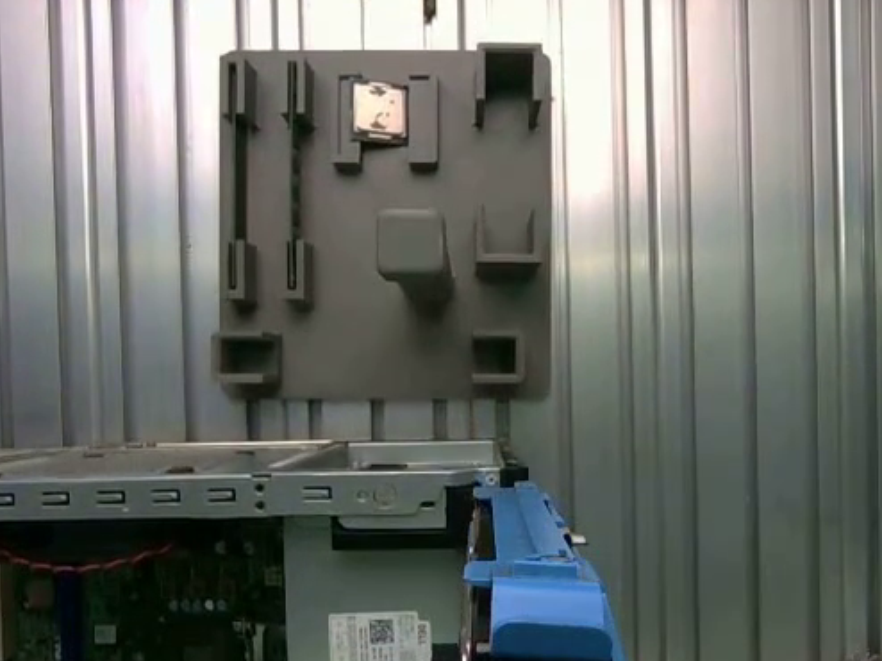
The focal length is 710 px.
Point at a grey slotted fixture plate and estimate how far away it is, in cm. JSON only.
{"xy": [384, 272], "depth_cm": 30.6}
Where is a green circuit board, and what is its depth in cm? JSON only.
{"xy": [166, 644], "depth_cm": 43.4}
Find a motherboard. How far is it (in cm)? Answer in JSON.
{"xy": [118, 652], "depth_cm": 43.5}
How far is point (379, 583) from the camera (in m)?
0.293
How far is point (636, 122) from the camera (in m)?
0.448
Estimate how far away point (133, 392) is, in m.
0.448
